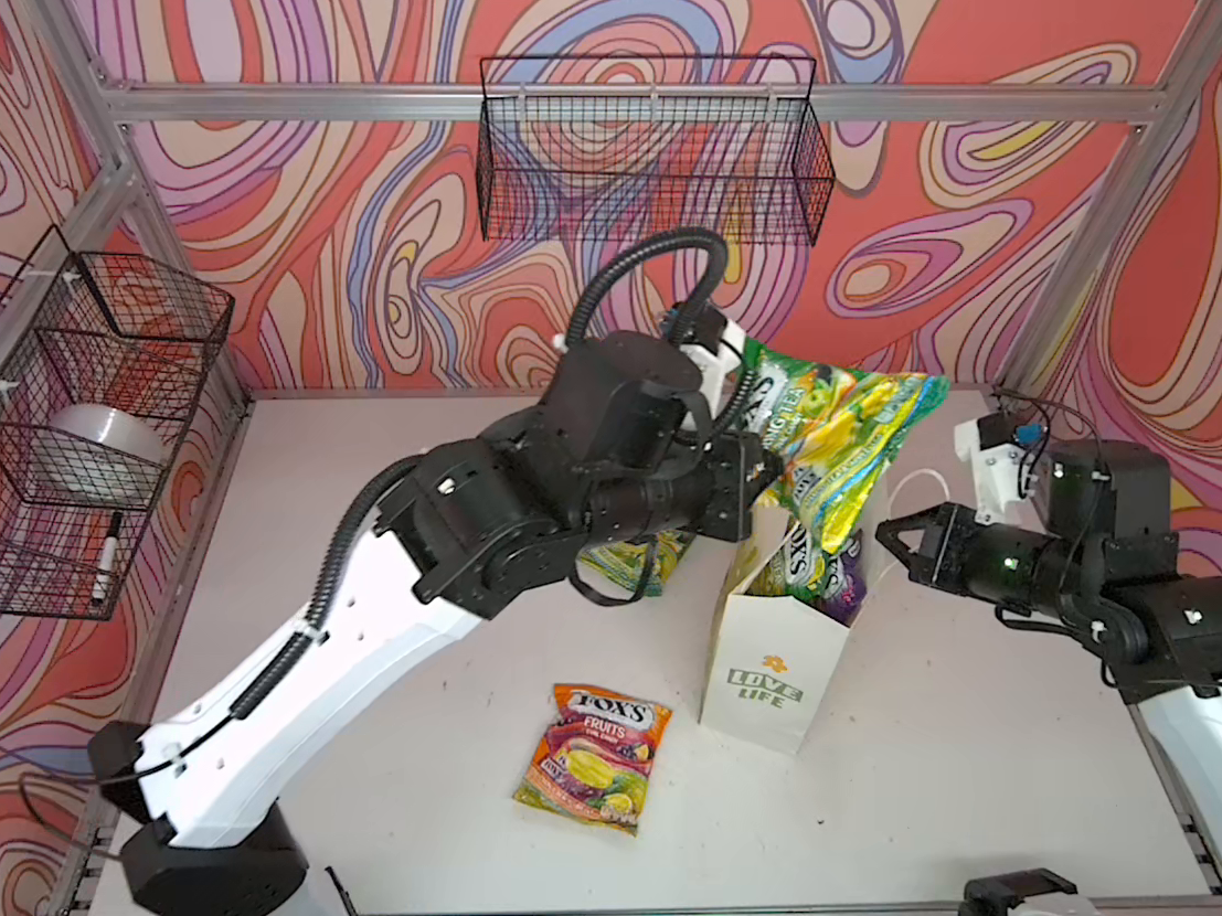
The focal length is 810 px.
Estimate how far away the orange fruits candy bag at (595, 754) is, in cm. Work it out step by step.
True size ≈ 12.6 cm
Edge pixels: (538, 738), (652, 770)
Apparent size = √((652 − 538)² + (770 − 738)²) = 118 px
Distance = focal length × true size ÷ apparent size = 810 × 12.6 ÷ 118 = 86.5 cm
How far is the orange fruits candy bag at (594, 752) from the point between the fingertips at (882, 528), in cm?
37.7
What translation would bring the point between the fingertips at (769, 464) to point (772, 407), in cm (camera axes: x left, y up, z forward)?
0.3, 4.0, -2.0
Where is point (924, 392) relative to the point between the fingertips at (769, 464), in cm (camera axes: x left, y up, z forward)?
-8.7, 4.6, -6.4
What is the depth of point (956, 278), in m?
1.14
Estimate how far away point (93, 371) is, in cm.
78.9
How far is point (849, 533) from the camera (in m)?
0.53
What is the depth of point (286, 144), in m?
0.98
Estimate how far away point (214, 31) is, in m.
0.87
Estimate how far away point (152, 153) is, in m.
0.98
